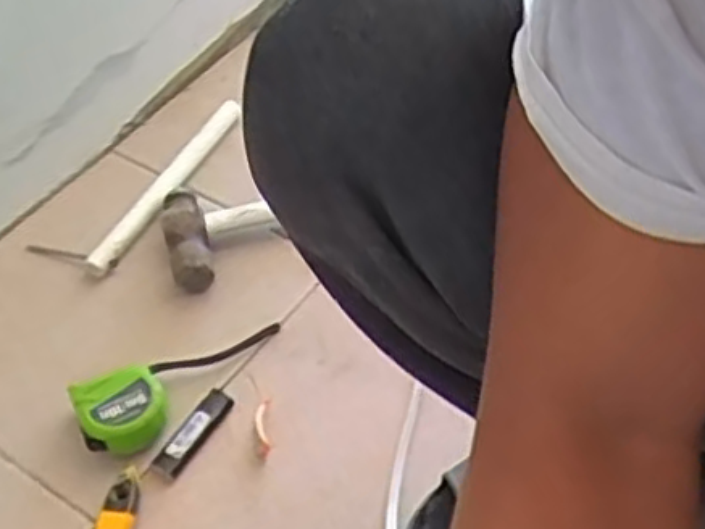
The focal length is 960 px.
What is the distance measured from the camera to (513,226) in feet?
1.092

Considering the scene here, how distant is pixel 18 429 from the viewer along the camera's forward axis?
743 millimetres

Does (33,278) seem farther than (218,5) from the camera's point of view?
No

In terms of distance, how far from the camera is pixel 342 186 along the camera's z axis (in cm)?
35.4

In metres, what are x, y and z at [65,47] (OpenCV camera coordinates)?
(-0.255, -0.192, 0.846)

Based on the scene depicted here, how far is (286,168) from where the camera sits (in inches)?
14.19

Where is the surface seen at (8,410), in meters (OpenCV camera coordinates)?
(-0.271, 0.115, 0.752)

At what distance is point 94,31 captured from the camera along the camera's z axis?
0.862 meters

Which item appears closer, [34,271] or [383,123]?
[383,123]

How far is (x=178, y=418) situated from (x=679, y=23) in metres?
0.557

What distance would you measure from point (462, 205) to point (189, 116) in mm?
693

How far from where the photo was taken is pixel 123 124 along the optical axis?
946mm

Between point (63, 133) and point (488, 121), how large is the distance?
2.092 feet

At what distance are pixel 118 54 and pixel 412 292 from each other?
0.606 m

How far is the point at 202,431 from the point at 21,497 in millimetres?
139

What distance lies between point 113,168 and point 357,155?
0.638 meters

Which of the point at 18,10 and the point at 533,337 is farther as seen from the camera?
the point at 18,10

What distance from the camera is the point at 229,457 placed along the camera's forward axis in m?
0.716

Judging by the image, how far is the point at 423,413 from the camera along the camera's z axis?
2.402ft

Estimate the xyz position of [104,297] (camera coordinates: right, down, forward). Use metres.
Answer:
(-0.214, 0.028, 0.822)

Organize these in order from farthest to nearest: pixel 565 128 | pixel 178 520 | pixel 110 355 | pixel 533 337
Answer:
pixel 110 355
pixel 178 520
pixel 533 337
pixel 565 128

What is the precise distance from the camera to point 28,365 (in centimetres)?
77.6

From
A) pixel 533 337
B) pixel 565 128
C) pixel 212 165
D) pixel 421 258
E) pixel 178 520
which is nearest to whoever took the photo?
pixel 565 128
